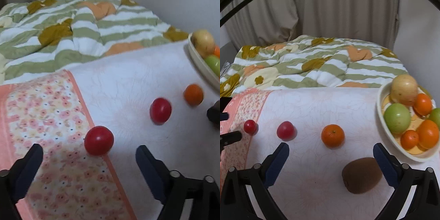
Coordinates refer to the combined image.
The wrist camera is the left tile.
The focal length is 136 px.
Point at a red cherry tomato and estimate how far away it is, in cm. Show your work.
Pixel: (98, 140)
Edges: (84, 141), (114, 141)
Size in the image = 114 - 84 = 30 px
Real size: about 3.2 cm
Distance = focal length * real size / size in the image = 136 * 3.2 / 30 = 14.5 cm
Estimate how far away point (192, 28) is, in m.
0.586
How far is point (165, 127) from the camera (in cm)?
16.9
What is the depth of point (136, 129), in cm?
16.7
